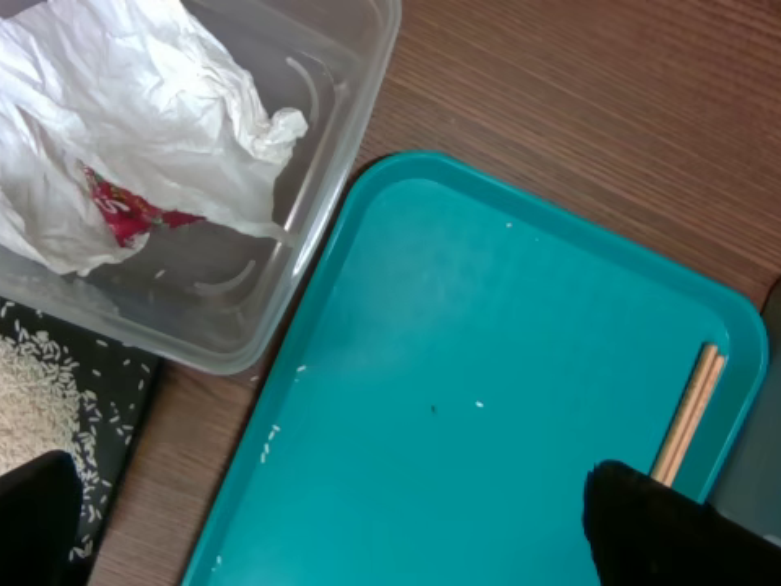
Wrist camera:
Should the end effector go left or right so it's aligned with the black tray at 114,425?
left

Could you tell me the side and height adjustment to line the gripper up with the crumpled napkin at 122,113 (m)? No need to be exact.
0.11 to the left; 0.04 up

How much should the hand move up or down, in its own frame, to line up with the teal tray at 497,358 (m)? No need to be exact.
0.12 down

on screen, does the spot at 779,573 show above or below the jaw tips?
below

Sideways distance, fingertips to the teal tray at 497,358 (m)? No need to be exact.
0.10 to the right

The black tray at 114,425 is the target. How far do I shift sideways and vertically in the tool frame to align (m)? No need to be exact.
0.14 to the left; 0.14 down

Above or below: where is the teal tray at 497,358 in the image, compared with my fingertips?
above

